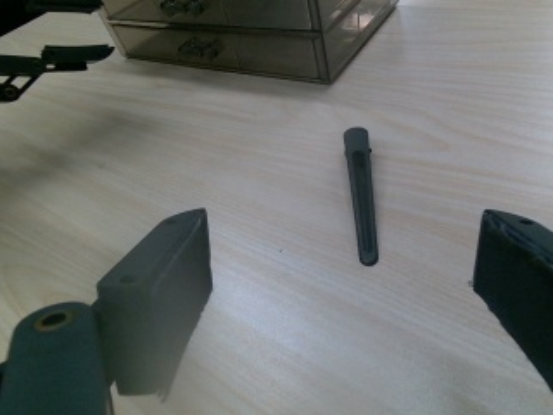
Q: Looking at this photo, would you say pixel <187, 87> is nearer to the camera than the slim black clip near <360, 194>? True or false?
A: false
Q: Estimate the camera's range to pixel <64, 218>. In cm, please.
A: 23.7cm
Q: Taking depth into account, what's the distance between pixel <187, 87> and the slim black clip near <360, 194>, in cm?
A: 19.4cm
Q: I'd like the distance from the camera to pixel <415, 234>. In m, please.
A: 0.165m
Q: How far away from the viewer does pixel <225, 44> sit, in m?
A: 0.287m
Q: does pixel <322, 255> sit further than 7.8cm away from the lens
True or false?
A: true
